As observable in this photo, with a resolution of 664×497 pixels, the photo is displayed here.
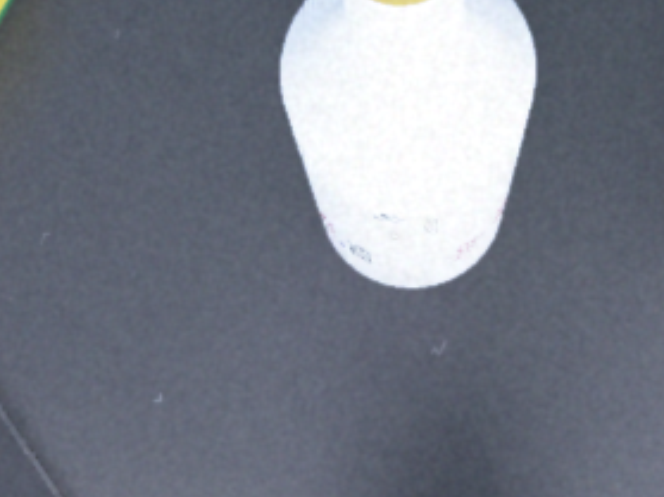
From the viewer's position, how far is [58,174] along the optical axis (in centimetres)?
64.3

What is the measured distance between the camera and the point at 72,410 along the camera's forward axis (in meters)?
0.624

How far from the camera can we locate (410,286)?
62.3cm

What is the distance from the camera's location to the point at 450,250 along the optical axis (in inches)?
21.89
